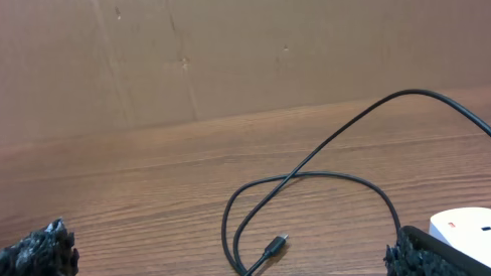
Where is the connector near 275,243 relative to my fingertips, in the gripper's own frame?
0.036 m right / 0.170 m down / 0.170 m forward.
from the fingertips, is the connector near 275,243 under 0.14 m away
No.
